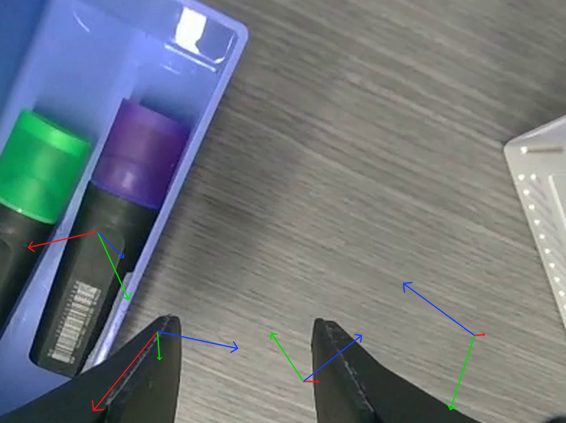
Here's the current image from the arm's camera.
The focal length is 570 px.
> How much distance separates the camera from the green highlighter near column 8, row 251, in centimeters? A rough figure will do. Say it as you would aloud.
nineteen centimetres
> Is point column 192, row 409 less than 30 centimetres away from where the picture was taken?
yes
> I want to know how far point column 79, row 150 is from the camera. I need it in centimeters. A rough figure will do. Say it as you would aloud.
twenty centimetres
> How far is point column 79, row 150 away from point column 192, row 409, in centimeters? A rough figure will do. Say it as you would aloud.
eleven centimetres
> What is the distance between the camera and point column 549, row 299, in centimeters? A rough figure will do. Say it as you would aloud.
twenty-four centimetres
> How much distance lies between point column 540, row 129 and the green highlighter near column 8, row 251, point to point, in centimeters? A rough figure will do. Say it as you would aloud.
twenty centimetres
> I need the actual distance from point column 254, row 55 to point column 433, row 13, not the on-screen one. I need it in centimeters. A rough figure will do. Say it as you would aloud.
seven centimetres
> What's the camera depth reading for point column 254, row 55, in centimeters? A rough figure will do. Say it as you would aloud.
twenty-one centimetres
